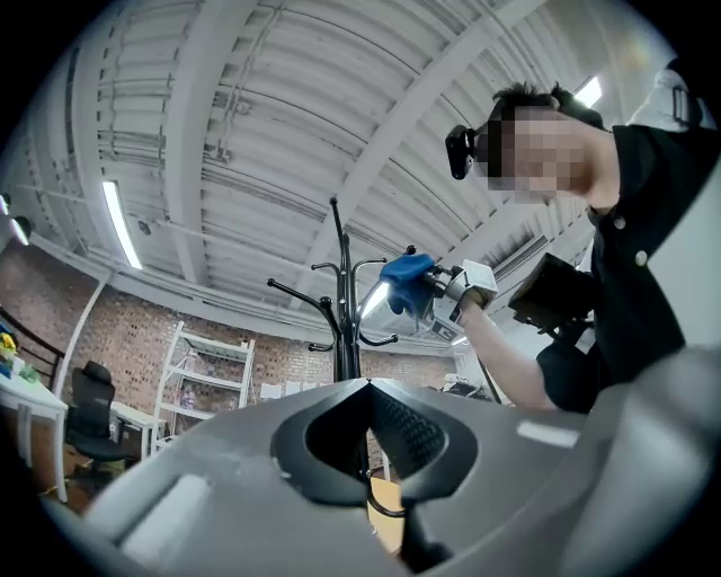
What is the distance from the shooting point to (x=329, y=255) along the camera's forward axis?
2194 millimetres

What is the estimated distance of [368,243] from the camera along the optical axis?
6.904 feet

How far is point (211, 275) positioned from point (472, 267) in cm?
335.7

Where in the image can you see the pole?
(339, 327)

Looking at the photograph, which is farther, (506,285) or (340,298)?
(506,285)

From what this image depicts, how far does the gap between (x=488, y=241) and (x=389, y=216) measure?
130.9 cm

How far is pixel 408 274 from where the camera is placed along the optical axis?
0.29m

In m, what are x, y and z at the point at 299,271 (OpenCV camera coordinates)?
(-1.007, -0.345, 2.346)

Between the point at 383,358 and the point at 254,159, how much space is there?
12.864ft

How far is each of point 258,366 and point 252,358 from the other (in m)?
0.15

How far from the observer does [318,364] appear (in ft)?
9.22

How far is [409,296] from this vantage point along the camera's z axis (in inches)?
12.37

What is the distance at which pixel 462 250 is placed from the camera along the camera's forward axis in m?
2.15

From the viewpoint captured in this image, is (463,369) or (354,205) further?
(463,369)

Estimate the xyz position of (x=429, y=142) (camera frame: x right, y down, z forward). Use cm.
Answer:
(55.9, -139.5, 119.2)

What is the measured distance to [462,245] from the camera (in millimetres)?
2149

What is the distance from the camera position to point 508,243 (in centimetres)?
218.8

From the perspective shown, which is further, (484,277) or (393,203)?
(393,203)

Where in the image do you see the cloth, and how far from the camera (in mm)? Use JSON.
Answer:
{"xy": [408, 278], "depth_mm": 299}
